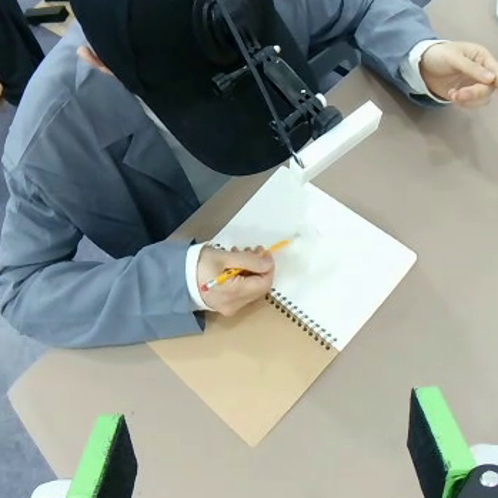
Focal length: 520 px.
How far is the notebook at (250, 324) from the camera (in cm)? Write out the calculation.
Physical size ≈ 27.9 cm
Edge pixels: (192, 390), (352, 211)
Apparent size = √((352 − 192)² + (390 − 211)²) = 240 px
Distance from the camera = focal length × physical size / apparent size = 520 × 27.9 / 240 = 60.5 cm
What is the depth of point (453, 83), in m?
0.527
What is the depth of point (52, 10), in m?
2.342
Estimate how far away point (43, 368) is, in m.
0.632
